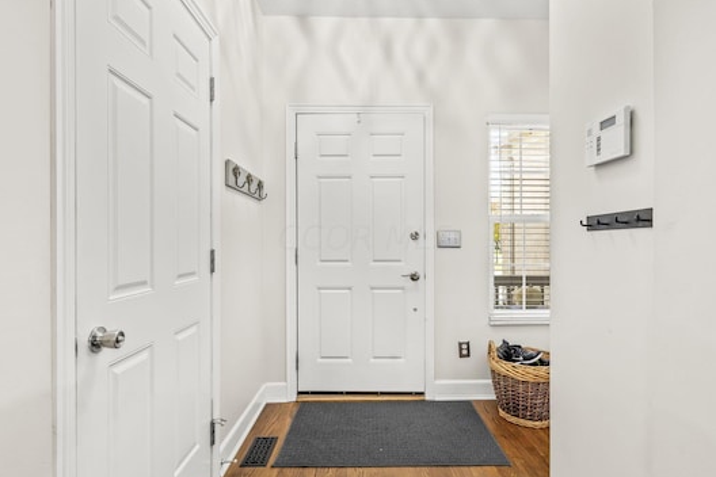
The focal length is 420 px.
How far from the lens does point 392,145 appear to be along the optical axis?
2.99m

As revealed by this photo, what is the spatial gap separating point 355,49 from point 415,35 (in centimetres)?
44

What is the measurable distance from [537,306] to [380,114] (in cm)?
180

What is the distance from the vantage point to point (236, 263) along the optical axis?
2351mm

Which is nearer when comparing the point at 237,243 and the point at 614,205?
the point at 614,205

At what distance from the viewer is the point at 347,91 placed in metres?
2.98

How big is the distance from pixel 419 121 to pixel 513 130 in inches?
27.2

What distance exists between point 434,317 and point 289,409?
3.85 ft

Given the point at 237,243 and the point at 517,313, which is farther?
the point at 517,313

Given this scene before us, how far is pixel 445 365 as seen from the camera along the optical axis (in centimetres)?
298

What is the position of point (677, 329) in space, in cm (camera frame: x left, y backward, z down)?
(-59, -76, 17)

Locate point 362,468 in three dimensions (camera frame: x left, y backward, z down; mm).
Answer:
(-25, -2088, 1145)

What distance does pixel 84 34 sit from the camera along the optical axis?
107cm

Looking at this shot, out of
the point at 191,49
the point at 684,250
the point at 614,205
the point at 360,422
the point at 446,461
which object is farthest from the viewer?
the point at 360,422

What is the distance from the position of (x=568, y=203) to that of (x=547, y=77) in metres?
2.01

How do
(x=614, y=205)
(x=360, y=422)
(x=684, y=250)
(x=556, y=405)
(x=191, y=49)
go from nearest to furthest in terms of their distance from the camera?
(x=684, y=250), (x=614, y=205), (x=556, y=405), (x=191, y=49), (x=360, y=422)

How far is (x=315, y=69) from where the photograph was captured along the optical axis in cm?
298

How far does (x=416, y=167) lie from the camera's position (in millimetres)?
2979

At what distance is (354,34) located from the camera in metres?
2.97

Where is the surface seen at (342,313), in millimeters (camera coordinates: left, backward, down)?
(109, -3005, 539)

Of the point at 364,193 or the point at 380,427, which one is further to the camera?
the point at 364,193

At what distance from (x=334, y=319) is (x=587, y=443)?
1.96 m

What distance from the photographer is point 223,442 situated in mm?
2066
